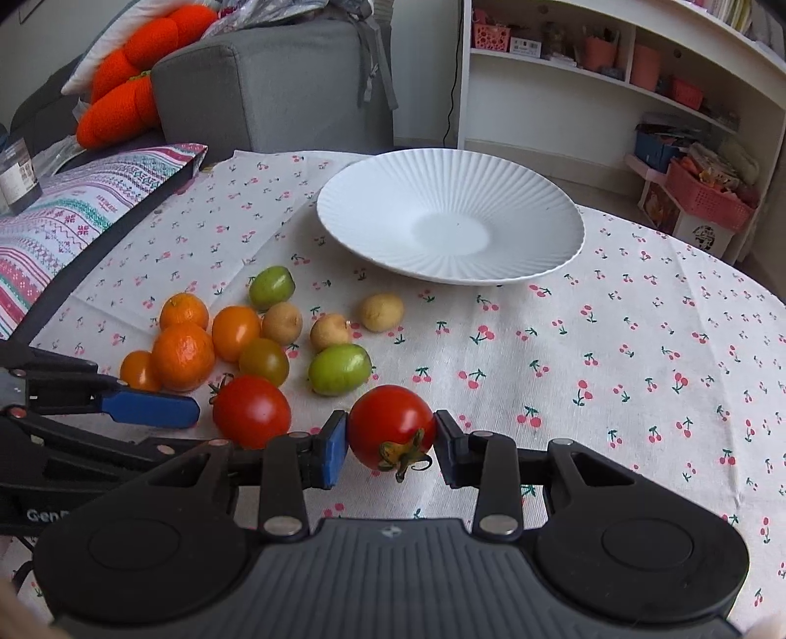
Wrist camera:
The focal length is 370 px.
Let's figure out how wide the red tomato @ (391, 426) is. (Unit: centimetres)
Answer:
That'd be about 3.3 centimetres.
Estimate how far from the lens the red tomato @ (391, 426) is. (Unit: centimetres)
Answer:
That's 12.9 centimetres.
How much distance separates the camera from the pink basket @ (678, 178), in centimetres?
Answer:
The camera is 76.5 centimetres from the pink basket @ (678, 178).
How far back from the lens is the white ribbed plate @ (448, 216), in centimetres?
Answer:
The camera is 31.4 centimetres from the white ribbed plate @ (448, 216).
